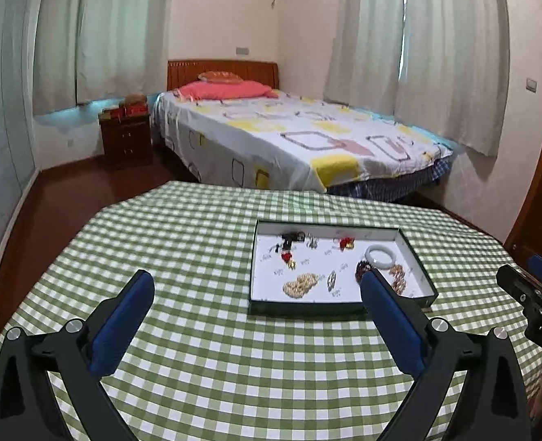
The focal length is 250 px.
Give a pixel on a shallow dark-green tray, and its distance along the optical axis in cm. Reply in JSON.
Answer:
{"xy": [417, 265], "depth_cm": 43.9}

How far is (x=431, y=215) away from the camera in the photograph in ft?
2.332

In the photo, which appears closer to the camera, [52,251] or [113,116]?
[52,251]

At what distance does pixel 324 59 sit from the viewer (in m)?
2.130

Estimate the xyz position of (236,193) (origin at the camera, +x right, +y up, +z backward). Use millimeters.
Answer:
(-100, 80, -731)

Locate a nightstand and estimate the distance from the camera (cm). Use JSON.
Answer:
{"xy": [125, 139], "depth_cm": 182.2}

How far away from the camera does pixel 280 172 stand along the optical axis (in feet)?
2.752

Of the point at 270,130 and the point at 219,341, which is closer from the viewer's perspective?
the point at 219,341

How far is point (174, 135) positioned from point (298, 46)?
5.879 feet

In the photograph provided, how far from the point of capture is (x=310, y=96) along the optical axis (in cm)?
245.2

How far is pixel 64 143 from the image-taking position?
1.731 meters

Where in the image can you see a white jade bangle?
(380, 254)

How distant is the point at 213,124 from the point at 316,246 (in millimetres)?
943

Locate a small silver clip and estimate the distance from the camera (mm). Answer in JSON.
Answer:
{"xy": [332, 280], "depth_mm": 435}

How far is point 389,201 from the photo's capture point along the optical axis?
3.827ft

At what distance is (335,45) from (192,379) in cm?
251.8

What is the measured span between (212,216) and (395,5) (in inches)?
83.37

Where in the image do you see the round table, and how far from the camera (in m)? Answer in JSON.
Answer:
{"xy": [217, 368], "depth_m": 0.283}

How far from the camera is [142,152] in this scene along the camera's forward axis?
6.485 feet

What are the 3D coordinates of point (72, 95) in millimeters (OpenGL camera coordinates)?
(-1728, 1056, -1479)

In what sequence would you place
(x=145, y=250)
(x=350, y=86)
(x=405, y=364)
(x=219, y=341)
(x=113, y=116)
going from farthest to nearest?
(x=350, y=86) → (x=113, y=116) → (x=145, y=250) → (x=219, y=341) → (x=405, y=364)

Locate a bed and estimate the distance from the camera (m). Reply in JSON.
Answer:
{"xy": [299, 143], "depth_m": 0.903}

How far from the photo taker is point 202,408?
23.1 centimetres
